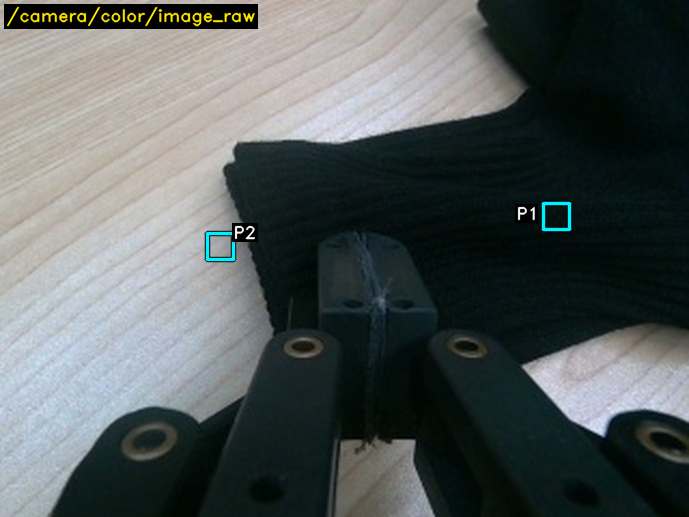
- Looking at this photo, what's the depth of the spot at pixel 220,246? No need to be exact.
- 12 cm.
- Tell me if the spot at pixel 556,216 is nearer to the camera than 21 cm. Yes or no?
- Yes.
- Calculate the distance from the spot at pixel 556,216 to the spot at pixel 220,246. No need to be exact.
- 9 cm.
